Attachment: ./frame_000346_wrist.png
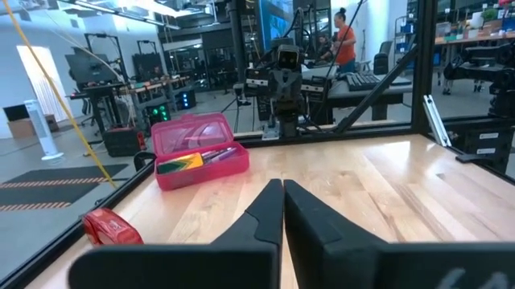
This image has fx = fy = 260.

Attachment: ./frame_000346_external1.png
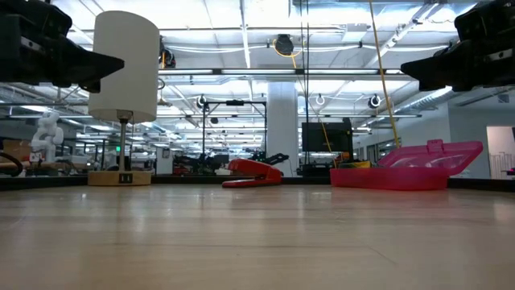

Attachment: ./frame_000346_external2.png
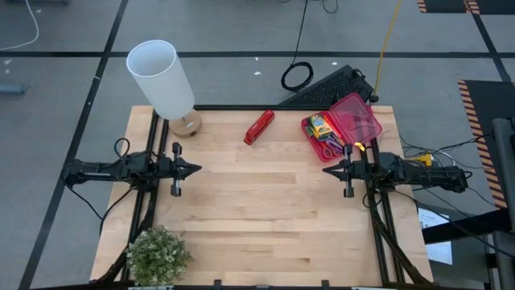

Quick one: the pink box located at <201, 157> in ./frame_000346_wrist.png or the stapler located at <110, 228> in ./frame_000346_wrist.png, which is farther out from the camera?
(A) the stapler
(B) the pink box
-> B
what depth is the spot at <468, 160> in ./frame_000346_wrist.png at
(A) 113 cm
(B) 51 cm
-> B
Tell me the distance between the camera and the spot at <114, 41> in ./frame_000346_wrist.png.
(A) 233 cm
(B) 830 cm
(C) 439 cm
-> C
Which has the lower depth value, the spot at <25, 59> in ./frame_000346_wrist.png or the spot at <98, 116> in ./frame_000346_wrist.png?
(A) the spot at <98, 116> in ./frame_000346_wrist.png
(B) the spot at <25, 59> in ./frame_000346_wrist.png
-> A
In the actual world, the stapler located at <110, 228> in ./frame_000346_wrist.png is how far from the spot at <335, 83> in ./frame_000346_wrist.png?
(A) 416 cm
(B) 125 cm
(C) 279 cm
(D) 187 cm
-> B
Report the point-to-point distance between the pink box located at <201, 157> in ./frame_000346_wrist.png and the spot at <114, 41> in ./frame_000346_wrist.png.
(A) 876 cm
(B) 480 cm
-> B
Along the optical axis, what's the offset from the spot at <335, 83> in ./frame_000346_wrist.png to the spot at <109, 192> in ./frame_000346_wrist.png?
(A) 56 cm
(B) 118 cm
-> B
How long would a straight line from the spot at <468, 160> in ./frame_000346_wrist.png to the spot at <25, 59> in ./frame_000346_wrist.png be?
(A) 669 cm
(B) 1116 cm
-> A
